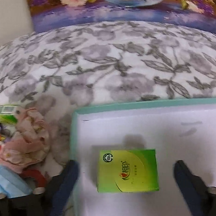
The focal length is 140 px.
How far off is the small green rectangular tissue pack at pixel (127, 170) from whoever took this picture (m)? 0.134 m
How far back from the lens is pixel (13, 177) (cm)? 13.4 cm
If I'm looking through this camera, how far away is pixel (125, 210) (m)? 0.132 m
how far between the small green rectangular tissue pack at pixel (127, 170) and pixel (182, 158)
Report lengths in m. 0.077 m
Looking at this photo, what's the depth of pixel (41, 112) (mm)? 217 mm
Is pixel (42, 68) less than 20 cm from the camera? no
